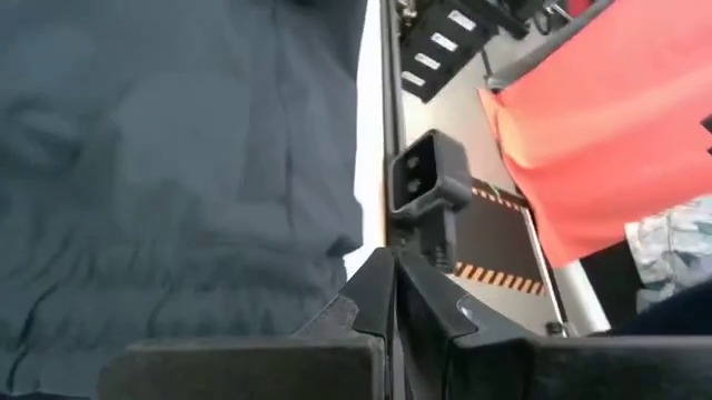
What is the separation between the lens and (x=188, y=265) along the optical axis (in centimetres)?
15.8

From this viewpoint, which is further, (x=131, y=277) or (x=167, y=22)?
(x=167, y=22)

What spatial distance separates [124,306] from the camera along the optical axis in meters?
0.137

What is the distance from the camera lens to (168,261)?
0.154 m

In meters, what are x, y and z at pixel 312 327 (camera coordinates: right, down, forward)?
(-0.008, 0.021, 0.062)

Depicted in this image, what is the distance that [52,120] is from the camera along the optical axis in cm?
14.2

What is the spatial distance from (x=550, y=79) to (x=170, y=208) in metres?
2.531

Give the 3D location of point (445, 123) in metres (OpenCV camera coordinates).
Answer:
(0.493, -0.455, 2.053)

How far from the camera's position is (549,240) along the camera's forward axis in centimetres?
205.5

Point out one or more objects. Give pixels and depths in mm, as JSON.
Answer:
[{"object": "black connector", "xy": [428, 182], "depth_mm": 213}]

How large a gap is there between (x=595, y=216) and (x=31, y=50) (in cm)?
226.0

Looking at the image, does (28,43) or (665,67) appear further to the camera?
(665,67)

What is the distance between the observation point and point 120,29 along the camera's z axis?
0.602ft

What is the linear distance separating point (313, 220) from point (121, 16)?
147 millimetres

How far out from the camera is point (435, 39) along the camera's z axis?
585 millimetres

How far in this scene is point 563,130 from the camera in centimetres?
210.2

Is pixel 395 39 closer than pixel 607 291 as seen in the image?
Yes

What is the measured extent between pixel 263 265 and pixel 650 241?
2078 millimetres
